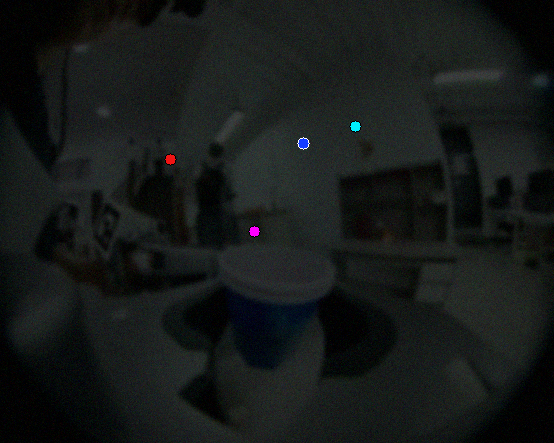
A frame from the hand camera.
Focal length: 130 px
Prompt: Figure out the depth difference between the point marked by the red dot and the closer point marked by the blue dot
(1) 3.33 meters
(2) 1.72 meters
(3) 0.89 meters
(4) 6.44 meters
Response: 2

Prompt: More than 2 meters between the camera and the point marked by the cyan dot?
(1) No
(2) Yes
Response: 1

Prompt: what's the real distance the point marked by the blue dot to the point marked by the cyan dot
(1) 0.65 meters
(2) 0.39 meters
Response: 1

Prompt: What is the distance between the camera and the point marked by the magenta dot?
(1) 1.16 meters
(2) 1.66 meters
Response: 2

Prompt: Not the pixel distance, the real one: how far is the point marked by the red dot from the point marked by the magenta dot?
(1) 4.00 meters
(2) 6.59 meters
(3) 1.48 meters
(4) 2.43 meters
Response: 1

